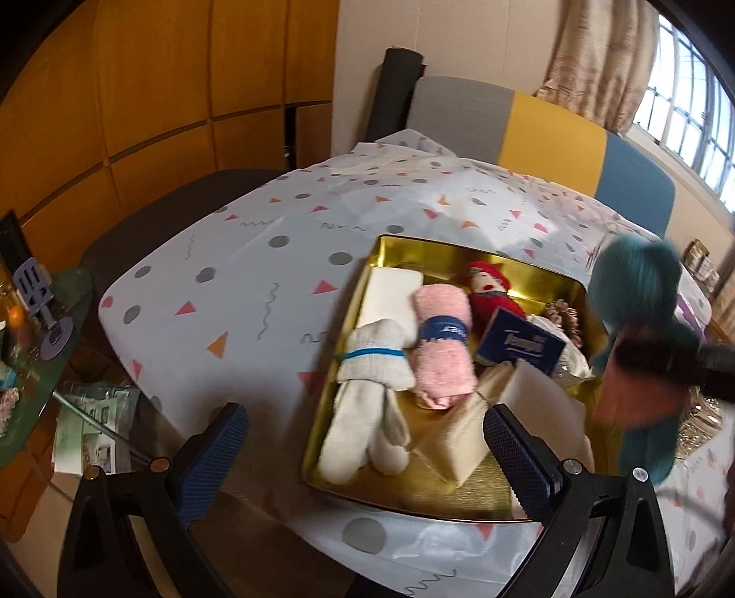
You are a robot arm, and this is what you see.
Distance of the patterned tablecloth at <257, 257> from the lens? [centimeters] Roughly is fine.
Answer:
36
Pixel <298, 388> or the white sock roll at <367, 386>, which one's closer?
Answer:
white sock roll at <367, 386>
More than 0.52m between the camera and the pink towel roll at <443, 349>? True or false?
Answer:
False.
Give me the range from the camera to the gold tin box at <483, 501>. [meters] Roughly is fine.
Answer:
0.17
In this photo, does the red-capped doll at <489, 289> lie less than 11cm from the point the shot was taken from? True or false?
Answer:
False.
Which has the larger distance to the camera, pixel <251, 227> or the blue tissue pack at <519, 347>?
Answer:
pixel <251, 227>
